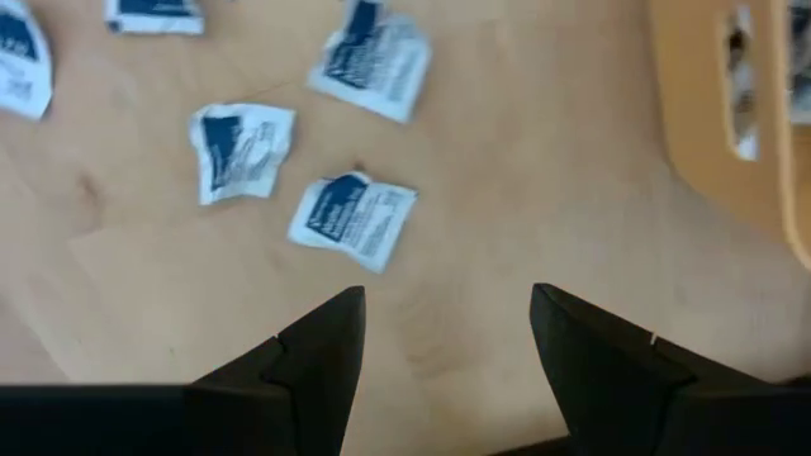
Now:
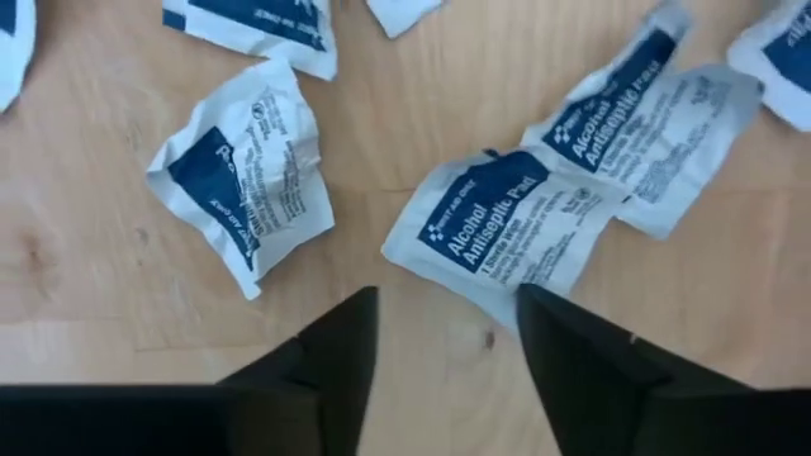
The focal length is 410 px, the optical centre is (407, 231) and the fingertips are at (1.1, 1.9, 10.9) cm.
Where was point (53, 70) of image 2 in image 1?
[65, 79]
